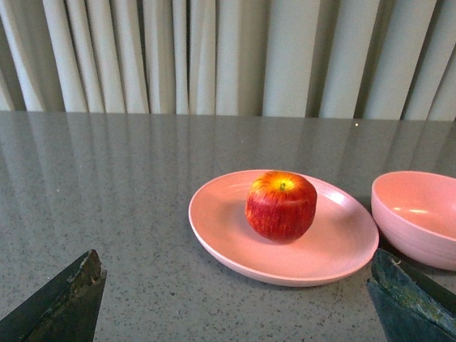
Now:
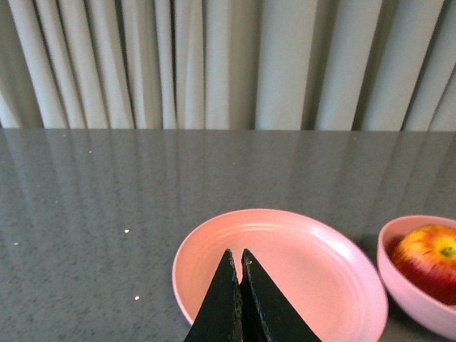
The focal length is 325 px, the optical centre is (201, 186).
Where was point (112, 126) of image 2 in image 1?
[129, 111]
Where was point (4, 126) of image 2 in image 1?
[29, 110]
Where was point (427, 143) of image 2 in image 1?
[425, 128]
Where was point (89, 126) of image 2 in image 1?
[107, 111]
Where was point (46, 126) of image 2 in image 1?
[68, 110]
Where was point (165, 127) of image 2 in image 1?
[178, 113]
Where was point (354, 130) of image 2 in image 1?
[356, 118]
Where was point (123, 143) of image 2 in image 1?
[139, 124]
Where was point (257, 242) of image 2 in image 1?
hidden
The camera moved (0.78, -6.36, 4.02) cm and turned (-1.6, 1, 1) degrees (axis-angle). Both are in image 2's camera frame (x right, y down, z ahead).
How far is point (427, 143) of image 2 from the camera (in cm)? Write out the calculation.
Match in image 1: (425, 128)
Lens distortion: small
With the camera's turn undone = (425, 128) rotated by (1.6, -1, -1) degrees = (417, 115)
Shift in y = 115 - 143 = -28 px
Pixels from centre = 115 - 186 = -71 px
Depth = (focal length * move down - pixels from centre * move ahead) / shift = (325 * (-6.36) - (-71) * 4.02) / (-28) = (-2067 - (-285.42)) / (-28) = -1781.58 / (-28) = 63.6 cm
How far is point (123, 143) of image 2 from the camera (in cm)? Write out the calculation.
Match in image 1: (139, 124)
Lens distortion: small
With the camera's turn undone = (139, 124) rotated by (1.6, -1, -1) degrees = (132, 115)
Shift in y = 115 - 143 = -28 px
Pixels from centre = 115 - 186 = -71 px
Depth = (focal length * move down - pixels from centre * move ahead) / shift = (325 * (-6.36) - (-71) * 4.02) / (-28) = (-2067 - (-285.42)) / (-28) = -1781.58 / (-28) = 63.6 cm
